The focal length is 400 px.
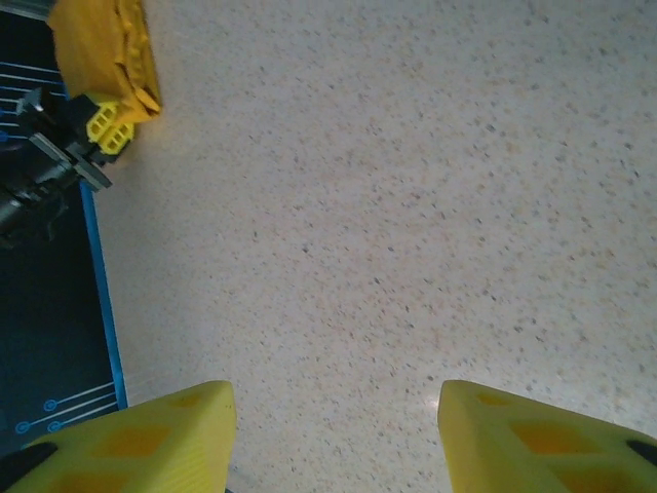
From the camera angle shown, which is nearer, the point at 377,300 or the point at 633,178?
the point at 633,178

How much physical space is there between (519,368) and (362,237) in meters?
0.129

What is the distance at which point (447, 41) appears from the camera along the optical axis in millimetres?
229

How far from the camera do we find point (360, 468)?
0.322 m

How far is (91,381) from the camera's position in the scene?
68.6 cm

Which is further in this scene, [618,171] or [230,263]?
[230,263]

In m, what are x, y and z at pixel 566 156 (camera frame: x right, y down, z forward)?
(0.117, -0.047, 0.198)

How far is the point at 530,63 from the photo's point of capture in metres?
0.203

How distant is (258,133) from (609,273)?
0.274 meters

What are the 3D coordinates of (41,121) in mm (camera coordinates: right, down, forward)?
(-302, -135, 417)

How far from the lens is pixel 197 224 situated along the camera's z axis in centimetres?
43.1

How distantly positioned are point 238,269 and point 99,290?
424 mm

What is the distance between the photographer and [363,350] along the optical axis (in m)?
0.303

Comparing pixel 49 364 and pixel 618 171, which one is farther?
pixel 49 364

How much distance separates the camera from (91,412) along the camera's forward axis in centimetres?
68.5

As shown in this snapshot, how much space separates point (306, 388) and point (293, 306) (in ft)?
0.242

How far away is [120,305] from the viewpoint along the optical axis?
61.2 cm
